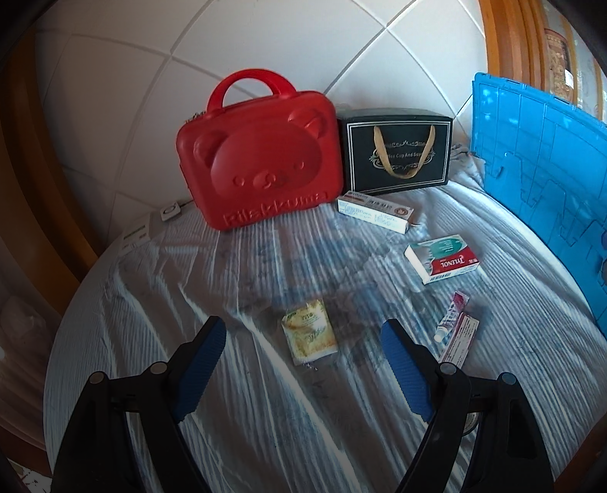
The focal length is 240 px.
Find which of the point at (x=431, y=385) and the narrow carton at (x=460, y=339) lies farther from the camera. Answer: the narrow carton at (x=460, y=339)
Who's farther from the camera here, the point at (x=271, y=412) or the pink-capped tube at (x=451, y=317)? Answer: the pink-capped tube at (x=451, y=317)
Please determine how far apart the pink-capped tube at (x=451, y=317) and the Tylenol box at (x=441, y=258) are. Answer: 3.8 in
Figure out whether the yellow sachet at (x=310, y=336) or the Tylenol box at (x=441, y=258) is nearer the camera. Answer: the yellow sachet
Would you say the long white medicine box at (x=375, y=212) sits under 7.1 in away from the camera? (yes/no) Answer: no
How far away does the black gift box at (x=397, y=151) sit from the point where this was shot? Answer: 17.2 in
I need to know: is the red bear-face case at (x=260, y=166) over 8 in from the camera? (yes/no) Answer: yes
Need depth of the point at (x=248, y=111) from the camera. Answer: 13.2 in
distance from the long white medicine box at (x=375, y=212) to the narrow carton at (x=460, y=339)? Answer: 10.4 in
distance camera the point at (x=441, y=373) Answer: 2.6 in
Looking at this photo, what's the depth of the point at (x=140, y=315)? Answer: 13.0 in
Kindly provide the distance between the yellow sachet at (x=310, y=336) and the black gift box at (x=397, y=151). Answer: 15.6 in
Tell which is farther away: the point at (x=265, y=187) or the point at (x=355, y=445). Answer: the point at (x=265, y=187)
